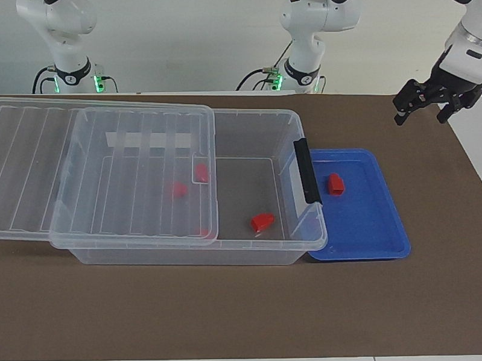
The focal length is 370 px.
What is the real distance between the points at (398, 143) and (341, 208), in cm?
33.6
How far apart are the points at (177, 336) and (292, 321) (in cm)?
26.3
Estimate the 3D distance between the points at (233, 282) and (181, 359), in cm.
20.4
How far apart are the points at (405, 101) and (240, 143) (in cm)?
51.7
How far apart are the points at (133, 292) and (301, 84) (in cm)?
92.1
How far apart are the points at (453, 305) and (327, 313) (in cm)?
30.2
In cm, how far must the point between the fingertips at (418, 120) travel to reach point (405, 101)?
10.1
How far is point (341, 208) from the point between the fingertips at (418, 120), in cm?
32.8
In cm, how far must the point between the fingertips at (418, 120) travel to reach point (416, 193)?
38.0
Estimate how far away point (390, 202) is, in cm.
99.1
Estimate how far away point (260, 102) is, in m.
1.241
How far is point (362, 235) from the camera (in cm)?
95.3
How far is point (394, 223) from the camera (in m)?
0.958
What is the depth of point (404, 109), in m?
0.695
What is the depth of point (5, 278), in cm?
88.0
